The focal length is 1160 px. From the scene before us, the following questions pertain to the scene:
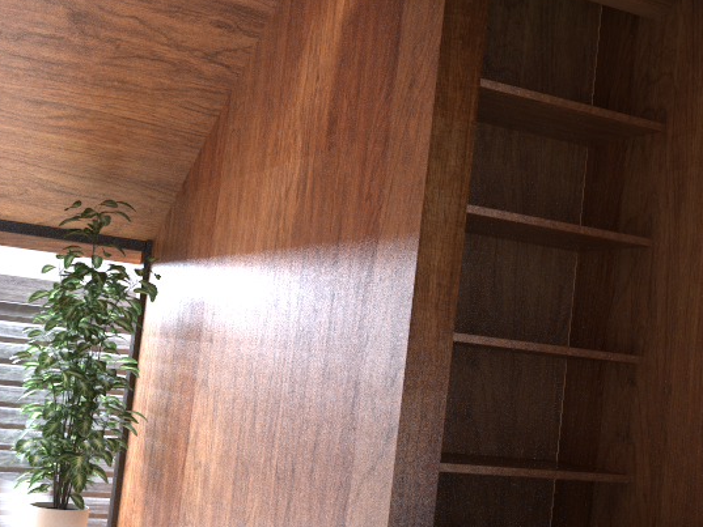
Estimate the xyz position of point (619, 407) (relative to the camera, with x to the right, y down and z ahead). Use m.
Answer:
(0.87, 0.47, 3.71)

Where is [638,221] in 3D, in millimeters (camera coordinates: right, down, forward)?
(940, -138, 3755)

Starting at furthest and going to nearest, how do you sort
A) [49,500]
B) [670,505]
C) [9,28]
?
[49,500], [9,28], [670,505]

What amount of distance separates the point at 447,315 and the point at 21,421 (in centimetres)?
315

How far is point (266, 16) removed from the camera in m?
4.82

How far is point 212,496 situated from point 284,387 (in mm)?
793

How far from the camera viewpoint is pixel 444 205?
335cm

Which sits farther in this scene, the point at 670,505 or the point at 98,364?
the point at 98,364

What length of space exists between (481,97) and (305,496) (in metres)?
1.41

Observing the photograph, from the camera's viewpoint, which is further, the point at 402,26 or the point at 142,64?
the point at 142,64

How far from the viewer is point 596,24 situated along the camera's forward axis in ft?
13.5

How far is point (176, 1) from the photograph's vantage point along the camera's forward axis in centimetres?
471

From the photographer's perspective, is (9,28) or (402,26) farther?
(9,28)

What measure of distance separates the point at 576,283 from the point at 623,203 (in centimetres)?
35

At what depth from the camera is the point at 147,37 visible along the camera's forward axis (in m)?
4.85

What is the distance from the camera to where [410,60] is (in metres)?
3.54

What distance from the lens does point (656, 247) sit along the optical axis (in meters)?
3.65

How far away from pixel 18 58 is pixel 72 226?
120 centimetres

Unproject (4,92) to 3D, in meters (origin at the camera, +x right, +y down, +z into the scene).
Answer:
(-1.46, -0.72, 5.04)

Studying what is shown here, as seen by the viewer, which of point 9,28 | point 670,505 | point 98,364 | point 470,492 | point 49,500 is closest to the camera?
point 670,505

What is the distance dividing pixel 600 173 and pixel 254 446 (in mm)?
1599

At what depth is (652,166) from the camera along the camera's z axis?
147 inches

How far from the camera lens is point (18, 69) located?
4.94m
